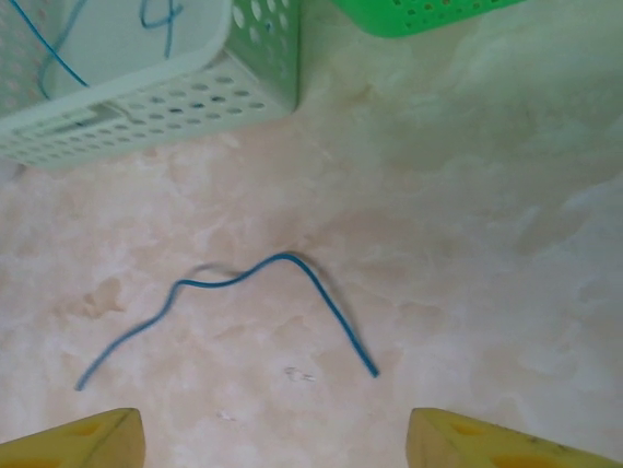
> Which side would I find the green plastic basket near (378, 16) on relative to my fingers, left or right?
Right
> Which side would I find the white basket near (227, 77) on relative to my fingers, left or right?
Left
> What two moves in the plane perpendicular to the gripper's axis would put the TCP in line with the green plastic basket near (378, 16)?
Right: 4.8 cm, up: 9.0 cm
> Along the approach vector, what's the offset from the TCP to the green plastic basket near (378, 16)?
Approximately 15.4 cm
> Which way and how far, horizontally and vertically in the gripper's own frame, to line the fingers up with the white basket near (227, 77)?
Left: 2.1 cm, up: 6.5 cm
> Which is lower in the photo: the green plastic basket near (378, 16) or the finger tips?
The finger tips
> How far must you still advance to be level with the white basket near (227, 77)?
Approximately 14.8 cm
